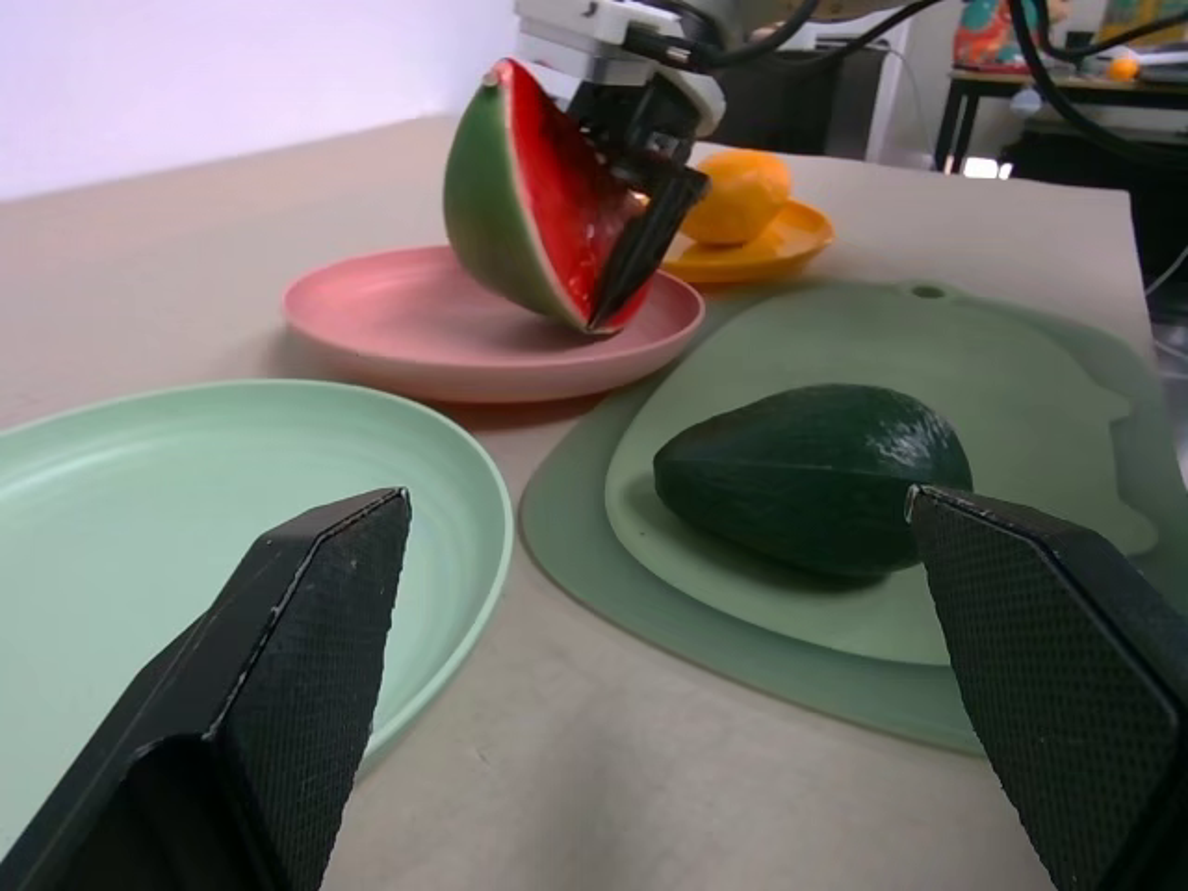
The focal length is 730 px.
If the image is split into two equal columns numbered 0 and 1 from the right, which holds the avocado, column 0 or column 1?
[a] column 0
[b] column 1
[a] column 0
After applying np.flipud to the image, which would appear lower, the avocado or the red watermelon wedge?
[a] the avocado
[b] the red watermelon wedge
[b] the red watermelon wedge
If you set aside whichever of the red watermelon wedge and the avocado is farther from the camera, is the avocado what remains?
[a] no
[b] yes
[b] yes
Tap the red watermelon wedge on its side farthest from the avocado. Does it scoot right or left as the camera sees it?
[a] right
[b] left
[a] right
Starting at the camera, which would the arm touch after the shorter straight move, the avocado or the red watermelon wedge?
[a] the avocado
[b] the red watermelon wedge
[a] the avocado
